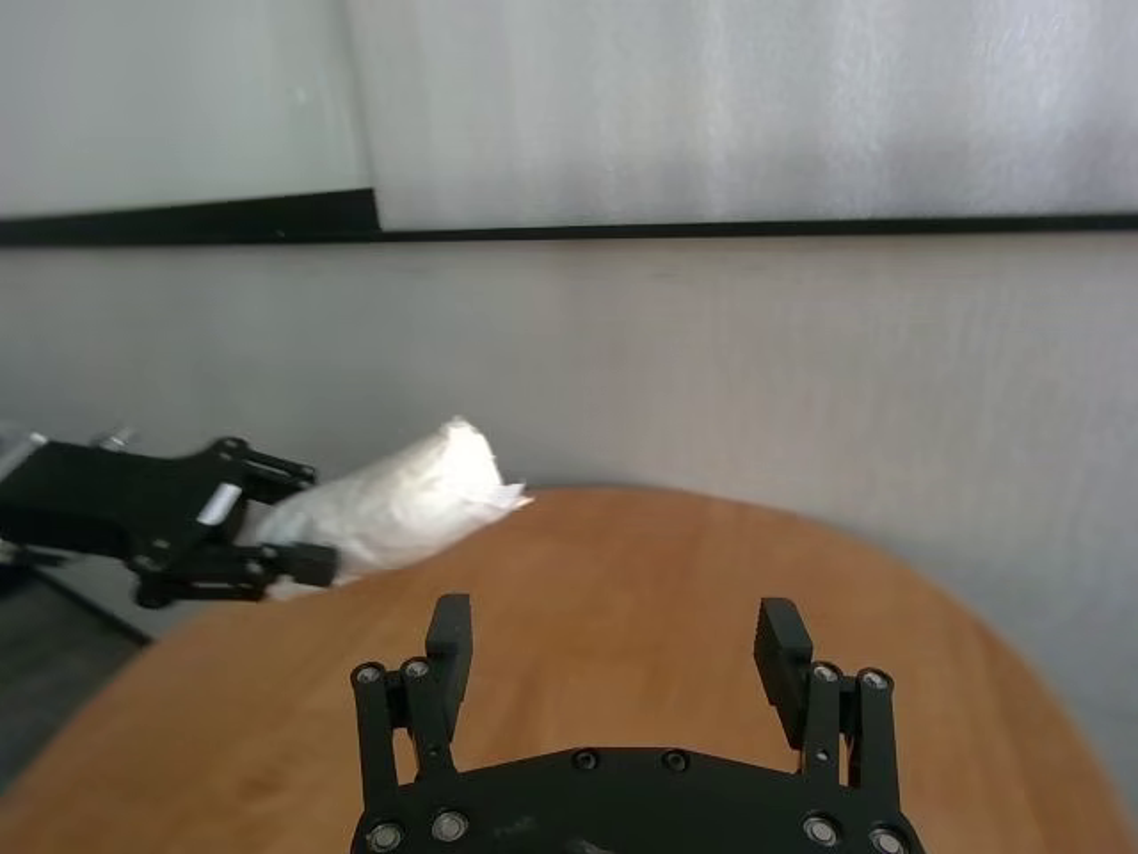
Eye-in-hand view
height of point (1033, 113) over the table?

30.5 cm.

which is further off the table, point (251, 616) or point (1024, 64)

Point (1024, 64).

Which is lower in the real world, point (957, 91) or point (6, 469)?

Point (6, 469).

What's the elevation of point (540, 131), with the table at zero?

32.8 cm.

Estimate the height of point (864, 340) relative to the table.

15.6 cm.

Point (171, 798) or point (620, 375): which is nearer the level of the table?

Point (171, 798).

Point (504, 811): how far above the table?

21.4 cm.

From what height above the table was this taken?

30.5 cm.

